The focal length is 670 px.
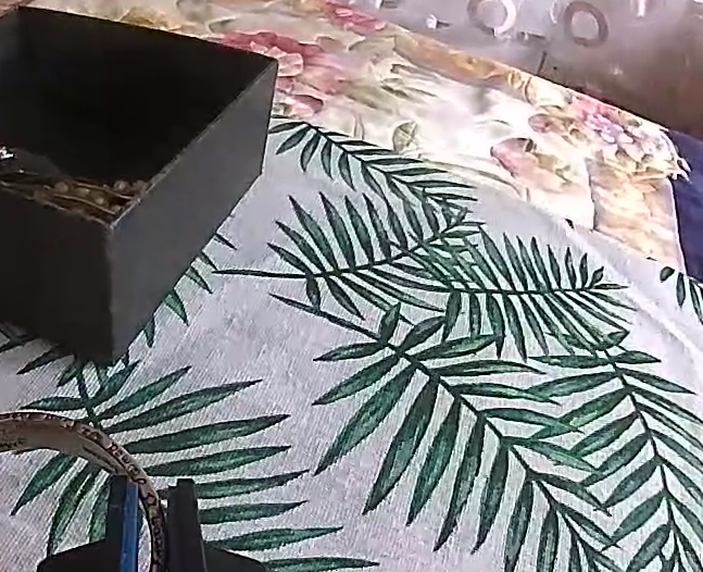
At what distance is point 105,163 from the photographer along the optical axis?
27.1 cm

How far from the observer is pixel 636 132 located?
1235 mm

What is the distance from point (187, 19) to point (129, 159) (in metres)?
1.009

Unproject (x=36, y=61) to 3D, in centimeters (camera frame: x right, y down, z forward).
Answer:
(-13.5, -10.4, 26.5)

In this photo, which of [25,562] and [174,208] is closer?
[25,562]

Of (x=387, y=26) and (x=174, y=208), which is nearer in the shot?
(x=174, y=208)

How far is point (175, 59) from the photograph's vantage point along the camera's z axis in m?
0.255

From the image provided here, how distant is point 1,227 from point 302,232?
4.93 inches

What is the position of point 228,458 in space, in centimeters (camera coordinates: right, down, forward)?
(-3.3, 4.8, 18.1)

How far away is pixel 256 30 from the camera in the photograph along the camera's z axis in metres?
1.178

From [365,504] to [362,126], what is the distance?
831 mm

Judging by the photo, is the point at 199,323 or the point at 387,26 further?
the point at 387,26

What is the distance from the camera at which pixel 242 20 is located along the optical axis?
1209 millimetres

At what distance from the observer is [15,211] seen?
0.527 feet

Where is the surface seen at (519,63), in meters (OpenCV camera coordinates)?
(0.555, -0.677, 1.969)

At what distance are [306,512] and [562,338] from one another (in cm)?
13.3

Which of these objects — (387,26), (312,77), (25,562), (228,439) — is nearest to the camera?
(25,562)

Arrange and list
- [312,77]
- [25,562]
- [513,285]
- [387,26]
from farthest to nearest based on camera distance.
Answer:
[387,26], [312,77], [513,285], [25,562]

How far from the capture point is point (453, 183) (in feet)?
1.064

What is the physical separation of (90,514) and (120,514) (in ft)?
0.225

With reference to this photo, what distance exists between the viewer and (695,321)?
0.972ft

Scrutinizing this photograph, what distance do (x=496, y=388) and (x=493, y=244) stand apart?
0.279ft

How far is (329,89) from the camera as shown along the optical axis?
41.21 inches
